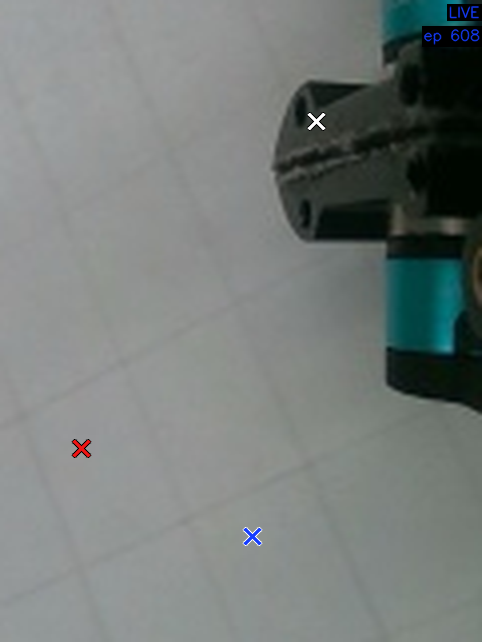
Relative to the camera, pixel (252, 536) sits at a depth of 120 millimetres.
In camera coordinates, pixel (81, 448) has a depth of 131 millimetres.
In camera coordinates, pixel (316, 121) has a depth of 85 millimetres.
